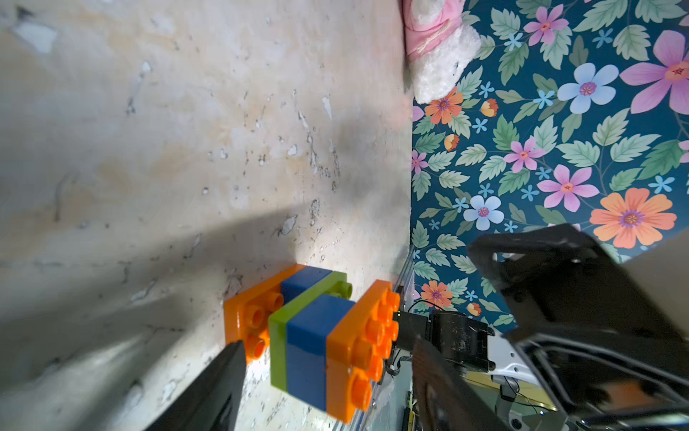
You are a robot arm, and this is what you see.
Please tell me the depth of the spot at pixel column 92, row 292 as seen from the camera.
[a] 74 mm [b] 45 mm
a
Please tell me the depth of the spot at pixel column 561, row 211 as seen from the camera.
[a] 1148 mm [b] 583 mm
b
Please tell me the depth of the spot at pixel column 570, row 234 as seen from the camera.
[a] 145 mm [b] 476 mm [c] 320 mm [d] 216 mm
a
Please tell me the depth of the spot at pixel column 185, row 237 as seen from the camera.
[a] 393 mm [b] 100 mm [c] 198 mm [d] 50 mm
b
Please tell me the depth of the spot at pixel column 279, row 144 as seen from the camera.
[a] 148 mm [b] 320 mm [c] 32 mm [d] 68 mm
a
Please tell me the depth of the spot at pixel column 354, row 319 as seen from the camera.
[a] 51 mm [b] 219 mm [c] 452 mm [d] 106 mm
d
